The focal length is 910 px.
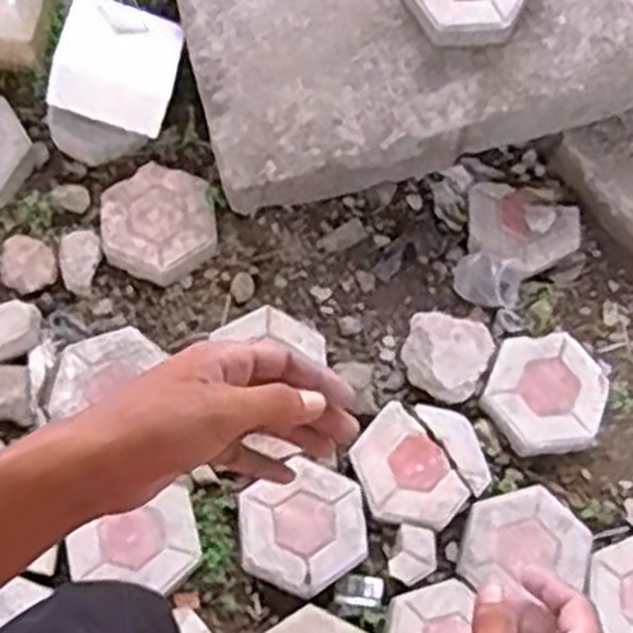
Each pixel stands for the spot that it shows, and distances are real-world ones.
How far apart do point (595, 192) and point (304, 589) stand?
0.893 m

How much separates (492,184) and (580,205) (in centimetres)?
16.8

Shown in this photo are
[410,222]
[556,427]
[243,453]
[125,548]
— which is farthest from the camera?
[410,222]

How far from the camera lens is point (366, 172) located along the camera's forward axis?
1.599 m

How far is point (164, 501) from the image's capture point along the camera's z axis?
4.638 ft

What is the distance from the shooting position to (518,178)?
1.756m

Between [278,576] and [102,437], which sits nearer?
[102,437]

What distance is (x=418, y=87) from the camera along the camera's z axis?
1.571 m

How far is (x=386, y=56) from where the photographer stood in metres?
1.591

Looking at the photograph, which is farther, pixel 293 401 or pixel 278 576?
pixel 278 576

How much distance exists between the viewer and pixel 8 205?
166.7 centimetres

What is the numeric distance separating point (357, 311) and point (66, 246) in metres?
0.529

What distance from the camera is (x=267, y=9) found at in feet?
5.328

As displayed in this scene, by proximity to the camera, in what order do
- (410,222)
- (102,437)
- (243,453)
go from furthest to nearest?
(410,222) → (243,453) → (102,437)

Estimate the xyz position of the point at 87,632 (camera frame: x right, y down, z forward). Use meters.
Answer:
(-0.164, 0.226, 0.644)

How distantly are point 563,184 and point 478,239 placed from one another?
7.84 inches

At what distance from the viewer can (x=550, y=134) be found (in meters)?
1.662

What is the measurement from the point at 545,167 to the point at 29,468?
1.489 m

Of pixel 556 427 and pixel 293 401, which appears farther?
pixel 556 427

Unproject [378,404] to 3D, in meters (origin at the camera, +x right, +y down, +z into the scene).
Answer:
(0.107, 0.152, 1.562)

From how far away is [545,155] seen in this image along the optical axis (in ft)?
5.629

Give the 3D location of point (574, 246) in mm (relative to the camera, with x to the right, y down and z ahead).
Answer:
(477, -127, 1694)

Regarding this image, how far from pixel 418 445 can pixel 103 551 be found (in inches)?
20.87
